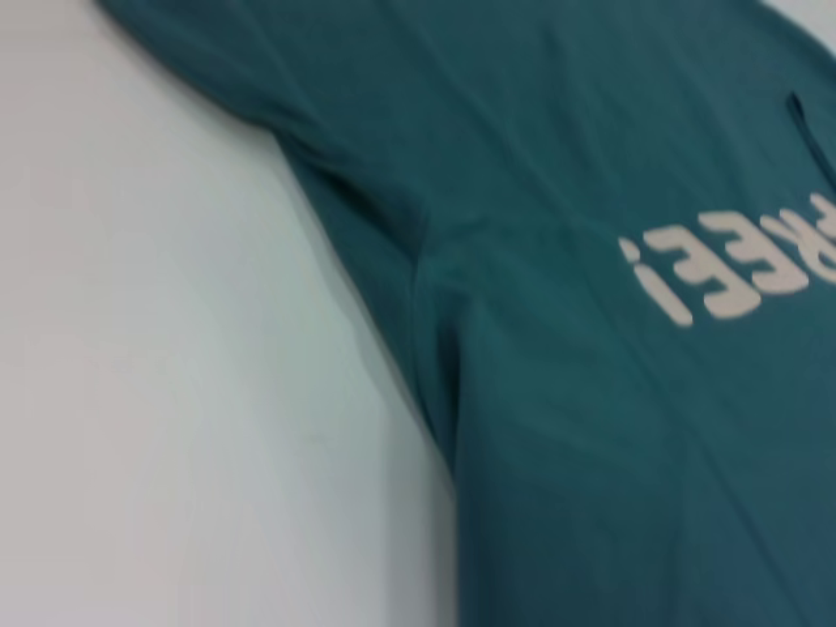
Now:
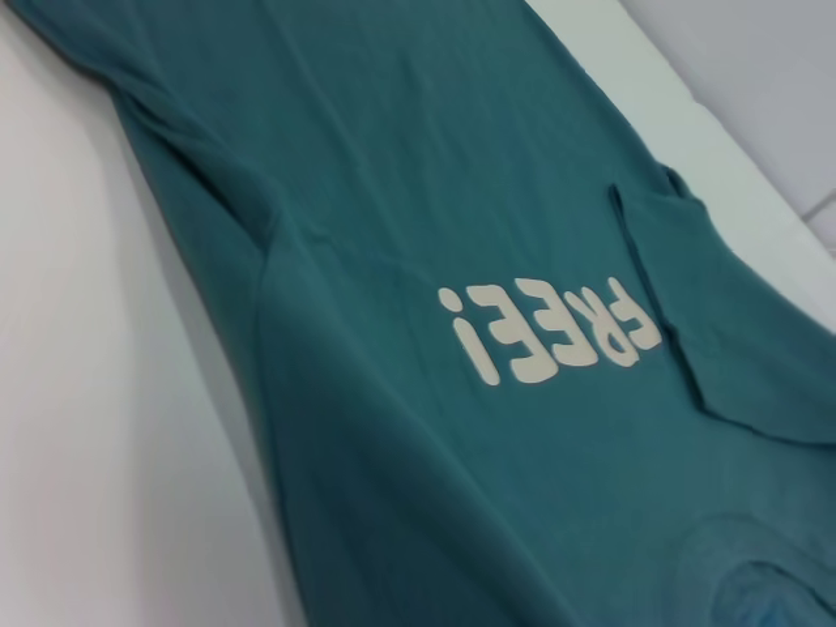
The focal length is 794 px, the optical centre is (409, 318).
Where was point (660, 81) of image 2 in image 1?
out of view
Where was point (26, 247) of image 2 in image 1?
[332, 416]
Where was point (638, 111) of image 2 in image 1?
out of view
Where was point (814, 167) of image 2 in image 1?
out of view
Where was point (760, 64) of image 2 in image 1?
out of view
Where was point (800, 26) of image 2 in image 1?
out of view
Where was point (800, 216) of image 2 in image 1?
out of view
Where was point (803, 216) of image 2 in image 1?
out of view
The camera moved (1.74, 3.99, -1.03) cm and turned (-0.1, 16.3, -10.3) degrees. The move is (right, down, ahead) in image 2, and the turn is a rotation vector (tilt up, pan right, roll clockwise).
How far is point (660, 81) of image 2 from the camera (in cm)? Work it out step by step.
Same point in image 1: out of view, so can't triangulate
Estimated depth ≈ 84.0 cm
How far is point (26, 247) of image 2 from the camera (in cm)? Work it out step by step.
Same point in image 1: (332, 416)
Lens distortion: small
Without the rotation = (332, 416) rotated by (0.1, -16.3, 10.3) degrees = (74, 384)
Parallax in y = 384 − 247 = 137 px
Pixels from centre = 384 − 318 = 66 px
Depth = (focal length × move down − pixels from centre × move ahead) / parallax = (794 × 3.99 − 66 × (-1.03)) / 137 = (3168.06 − (-67.98)) / 137 = 3236.04 / 137 = 23.6 cm
